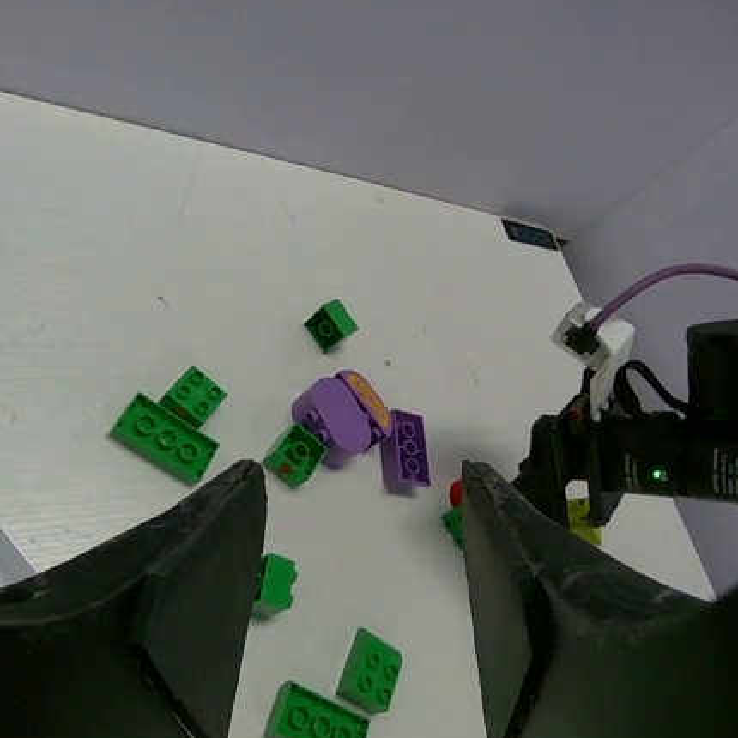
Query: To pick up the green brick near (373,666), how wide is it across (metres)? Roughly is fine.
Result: 0.04 metres
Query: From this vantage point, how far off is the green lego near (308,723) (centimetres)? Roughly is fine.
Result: 41 centimetres
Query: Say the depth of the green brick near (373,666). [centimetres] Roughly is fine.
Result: 44 centimetres
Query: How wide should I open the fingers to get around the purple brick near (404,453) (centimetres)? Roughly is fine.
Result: 4 centimetres
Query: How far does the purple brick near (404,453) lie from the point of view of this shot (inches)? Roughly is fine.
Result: 22 inches
